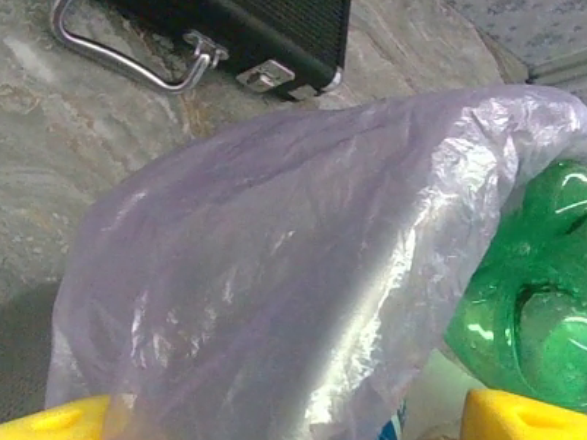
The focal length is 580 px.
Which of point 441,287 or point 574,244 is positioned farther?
point 574,244

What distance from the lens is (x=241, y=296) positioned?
3.15 inches

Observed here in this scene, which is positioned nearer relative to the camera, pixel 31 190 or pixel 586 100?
pixel 31 190

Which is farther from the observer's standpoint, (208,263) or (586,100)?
(586,100)

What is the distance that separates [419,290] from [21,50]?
1.068 feet

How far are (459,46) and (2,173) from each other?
0.565 m

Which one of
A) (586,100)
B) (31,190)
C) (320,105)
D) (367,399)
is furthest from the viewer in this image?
(586,100)

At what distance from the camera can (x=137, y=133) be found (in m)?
0.376

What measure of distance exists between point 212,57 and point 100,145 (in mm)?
98

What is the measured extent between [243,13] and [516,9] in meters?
0.513

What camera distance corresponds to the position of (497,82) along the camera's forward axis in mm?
763

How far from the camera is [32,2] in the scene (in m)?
0.336

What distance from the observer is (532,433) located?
73 mm

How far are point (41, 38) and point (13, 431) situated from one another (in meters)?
0.316

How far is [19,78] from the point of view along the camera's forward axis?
12.83 inches

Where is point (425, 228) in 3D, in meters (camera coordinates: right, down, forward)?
(0.018, 0.001, 0.079)

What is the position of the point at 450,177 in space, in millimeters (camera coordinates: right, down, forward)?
(23, -6, 84)

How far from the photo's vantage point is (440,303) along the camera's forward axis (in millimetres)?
78

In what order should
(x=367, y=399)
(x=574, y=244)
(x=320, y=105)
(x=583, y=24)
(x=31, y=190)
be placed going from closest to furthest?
(x=367, y=399) → (x=574, y=244) → (x=31, y=190) → (x=320, y=105) → (x=583, y=24)

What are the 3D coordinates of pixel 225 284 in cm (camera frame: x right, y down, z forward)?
(-1.0, 0.9, 8.2)

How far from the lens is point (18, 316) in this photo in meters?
0.304

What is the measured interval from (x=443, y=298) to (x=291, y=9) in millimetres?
360

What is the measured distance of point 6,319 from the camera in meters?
0.302
